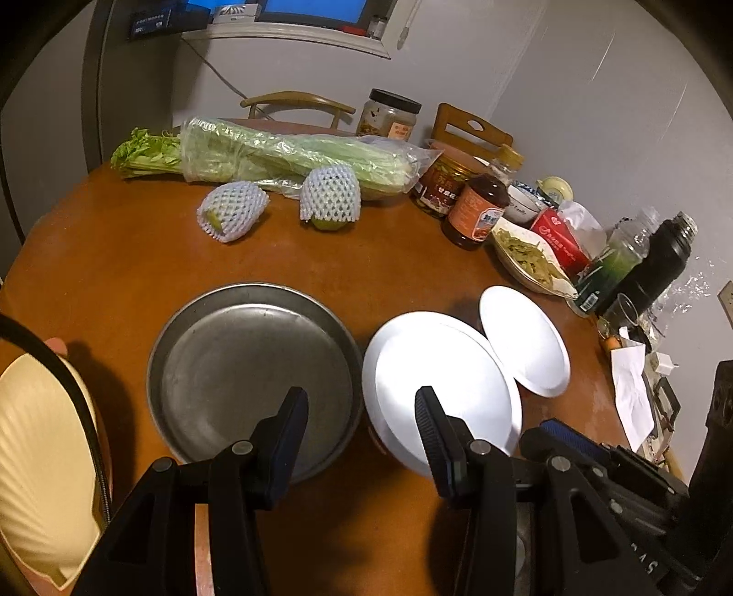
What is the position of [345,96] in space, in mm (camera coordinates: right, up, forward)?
(-81, 999, 960)

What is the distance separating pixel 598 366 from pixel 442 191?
355 mm

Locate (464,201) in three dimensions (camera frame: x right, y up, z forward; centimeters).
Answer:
(12.7, 14.9, 31.7)

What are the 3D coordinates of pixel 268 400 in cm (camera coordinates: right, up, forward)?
(-6.0, -5.1, 16.5)

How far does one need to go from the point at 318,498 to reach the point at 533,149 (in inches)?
54.18

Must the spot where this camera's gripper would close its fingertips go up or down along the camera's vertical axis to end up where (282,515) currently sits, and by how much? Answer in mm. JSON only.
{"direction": "down", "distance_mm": 77}

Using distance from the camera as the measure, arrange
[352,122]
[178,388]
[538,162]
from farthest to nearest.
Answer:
[352,122] → [538,162] → [178,388]

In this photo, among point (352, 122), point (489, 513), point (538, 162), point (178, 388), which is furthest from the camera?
point (352, 122)

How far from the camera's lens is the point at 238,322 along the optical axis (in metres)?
0.188

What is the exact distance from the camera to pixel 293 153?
9.75 inches

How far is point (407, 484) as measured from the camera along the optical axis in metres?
0.160

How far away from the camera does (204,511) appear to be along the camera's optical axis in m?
0.113

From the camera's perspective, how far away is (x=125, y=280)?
0.576 ft

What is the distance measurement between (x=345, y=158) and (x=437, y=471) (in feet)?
0.981

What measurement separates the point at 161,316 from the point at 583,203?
1191mm

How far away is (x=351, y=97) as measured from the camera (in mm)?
970

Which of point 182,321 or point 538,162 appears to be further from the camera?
point 538,162

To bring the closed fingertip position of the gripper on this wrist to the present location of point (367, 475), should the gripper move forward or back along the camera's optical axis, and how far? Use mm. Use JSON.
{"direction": "forward", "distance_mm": 27}

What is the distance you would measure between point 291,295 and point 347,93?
124.4cm

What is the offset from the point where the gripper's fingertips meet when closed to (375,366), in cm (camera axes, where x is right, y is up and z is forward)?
(0.6, 1.0, 1.4)

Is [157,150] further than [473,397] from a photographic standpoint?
Yes

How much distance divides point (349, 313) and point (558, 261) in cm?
42.8

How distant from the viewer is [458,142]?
100.4cm

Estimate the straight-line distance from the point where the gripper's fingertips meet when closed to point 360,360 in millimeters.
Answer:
52

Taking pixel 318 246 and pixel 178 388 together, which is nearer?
pixel 178 388

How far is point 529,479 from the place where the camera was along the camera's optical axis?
0.208 ft

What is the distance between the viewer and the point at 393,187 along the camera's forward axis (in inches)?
11.85
